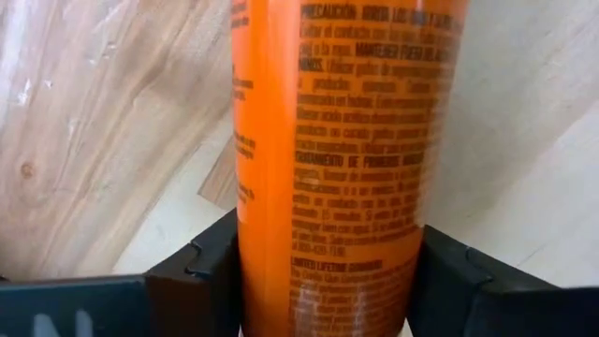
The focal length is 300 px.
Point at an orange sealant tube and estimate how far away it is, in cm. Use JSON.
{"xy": [338, 159], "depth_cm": 5.7}
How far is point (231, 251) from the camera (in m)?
0.073
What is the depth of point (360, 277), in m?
0.065
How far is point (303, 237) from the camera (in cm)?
6.2
